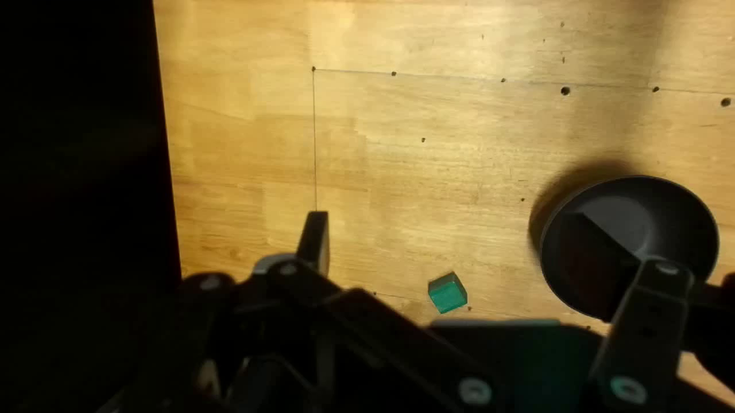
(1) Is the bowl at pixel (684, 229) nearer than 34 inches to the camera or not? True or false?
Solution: true
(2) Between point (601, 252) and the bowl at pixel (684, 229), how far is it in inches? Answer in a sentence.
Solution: The bowl at pixel (684, 229) and point (601, 252) are 18.9 inches apart.
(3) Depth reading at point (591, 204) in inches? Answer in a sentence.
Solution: The distance from the camera to point (591, 204) is 21.6 inches.
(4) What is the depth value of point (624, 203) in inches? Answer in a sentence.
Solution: Point (624, 203) has a depth from the camera of 21.1 inches.
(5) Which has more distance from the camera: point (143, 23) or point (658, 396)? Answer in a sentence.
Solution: Of point (658, 396) and point (143, 23), the camera is farther from point (143, 23).
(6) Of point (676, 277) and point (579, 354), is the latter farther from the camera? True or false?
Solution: false
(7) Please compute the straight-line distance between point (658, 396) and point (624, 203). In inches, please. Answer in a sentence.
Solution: The direct distance between point (658, 396) and point (624, 203) works out to 21.4 inches.
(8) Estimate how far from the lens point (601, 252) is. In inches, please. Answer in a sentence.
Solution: From the lens, point (601, 252) is about 5.2 inches away.
